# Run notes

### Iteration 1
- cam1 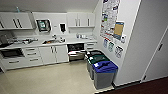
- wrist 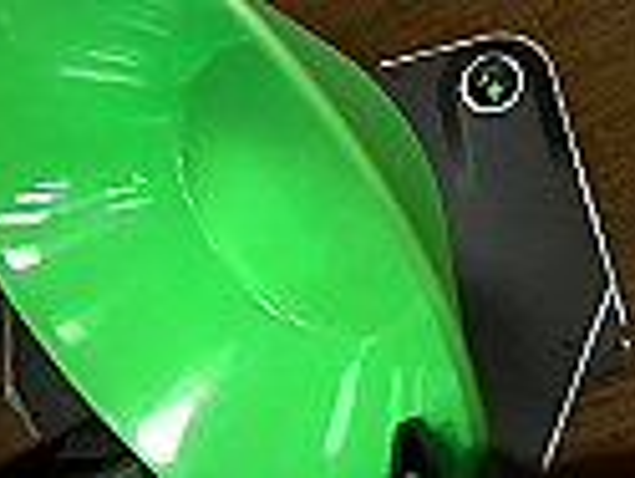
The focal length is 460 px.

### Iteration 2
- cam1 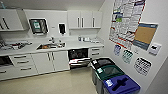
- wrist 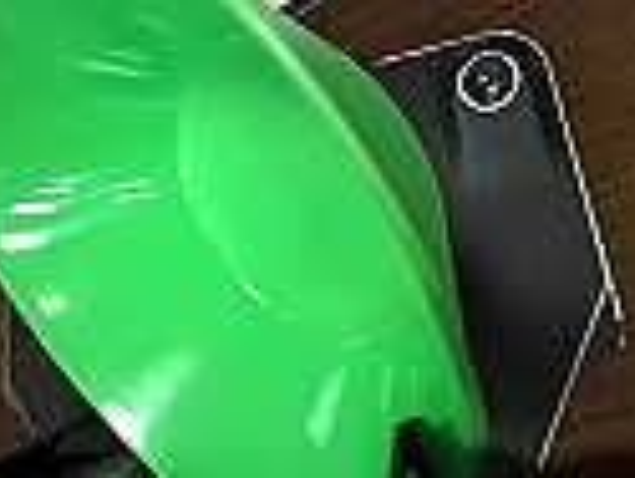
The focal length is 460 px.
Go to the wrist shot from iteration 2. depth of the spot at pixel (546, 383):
39 centimeters
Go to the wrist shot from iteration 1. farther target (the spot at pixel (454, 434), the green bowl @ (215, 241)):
The green bowl @ (215, 241)

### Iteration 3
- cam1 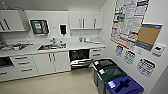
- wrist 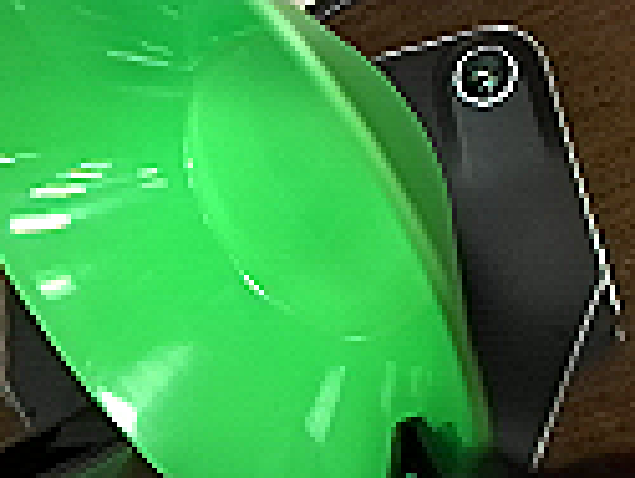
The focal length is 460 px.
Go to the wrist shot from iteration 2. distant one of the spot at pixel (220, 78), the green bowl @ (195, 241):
The green bowl @ (195, 241)
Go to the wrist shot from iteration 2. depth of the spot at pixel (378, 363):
17 centimeters
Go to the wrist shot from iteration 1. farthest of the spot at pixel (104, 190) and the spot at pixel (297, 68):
The spot at pixel (104, 190)
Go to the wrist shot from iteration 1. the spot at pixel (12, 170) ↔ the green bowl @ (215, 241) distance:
8 centimeters
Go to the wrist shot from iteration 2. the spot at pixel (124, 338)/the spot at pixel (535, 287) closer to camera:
The spot at pixel (124, 338)
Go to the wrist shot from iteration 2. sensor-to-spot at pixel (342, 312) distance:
18 centimeters
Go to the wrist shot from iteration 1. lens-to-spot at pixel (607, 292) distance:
40 centimeters
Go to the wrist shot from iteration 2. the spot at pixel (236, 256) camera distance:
20 centimeters
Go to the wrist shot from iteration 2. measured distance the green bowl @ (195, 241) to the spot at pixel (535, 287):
32 centimeters
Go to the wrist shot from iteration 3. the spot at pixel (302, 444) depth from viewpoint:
18 centimeters
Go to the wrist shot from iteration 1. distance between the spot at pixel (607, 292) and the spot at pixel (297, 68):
42 centimeters
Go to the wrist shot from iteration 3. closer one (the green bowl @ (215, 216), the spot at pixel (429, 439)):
The spot at pixel (429, 439)
